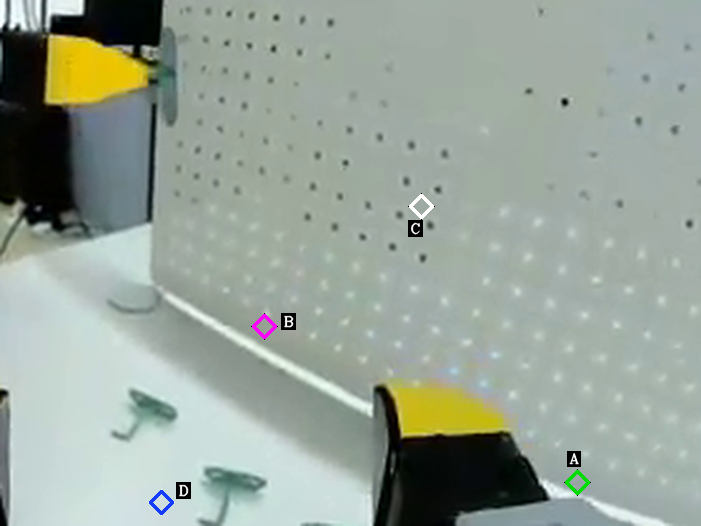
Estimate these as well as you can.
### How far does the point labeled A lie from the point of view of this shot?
14.8 inches

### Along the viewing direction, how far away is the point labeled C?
14.9 inches

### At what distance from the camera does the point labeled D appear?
12.7 inches

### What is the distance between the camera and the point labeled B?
19.3 inches

